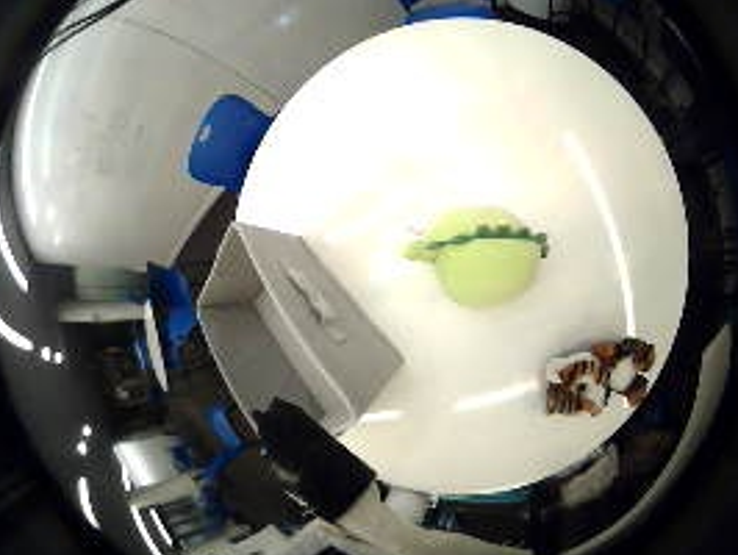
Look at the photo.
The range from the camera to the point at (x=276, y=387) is 37.6 cm.
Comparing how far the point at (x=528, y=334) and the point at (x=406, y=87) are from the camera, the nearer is the point at (x=528, y=334).
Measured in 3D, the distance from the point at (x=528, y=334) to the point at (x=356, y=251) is 30.8 cm.
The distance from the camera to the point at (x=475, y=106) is 25.6 cm.
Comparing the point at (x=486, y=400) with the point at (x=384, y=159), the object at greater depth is the point at (x=384, y=159).
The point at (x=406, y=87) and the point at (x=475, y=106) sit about 14.9 cm from each other.
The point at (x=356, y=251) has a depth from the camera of 37.1 cm.
